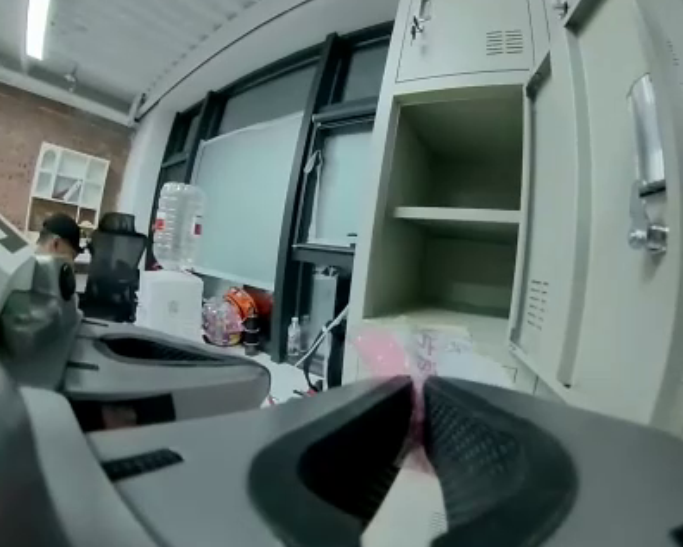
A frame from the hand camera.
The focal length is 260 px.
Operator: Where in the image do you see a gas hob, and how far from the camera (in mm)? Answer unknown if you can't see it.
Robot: unknown
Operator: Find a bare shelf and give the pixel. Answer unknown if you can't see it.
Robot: (459, 216)
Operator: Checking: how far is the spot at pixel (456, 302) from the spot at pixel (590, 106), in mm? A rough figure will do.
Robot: 632 millimetres
